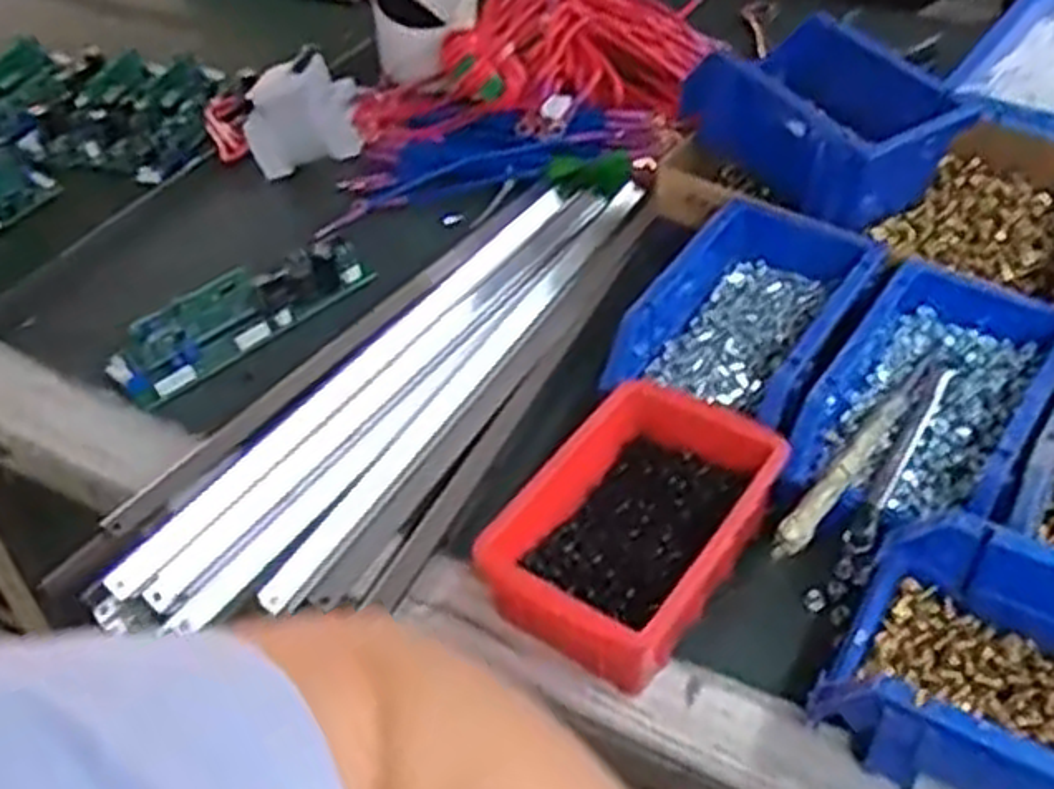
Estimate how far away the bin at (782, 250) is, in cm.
61.7
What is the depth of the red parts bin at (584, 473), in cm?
53.2
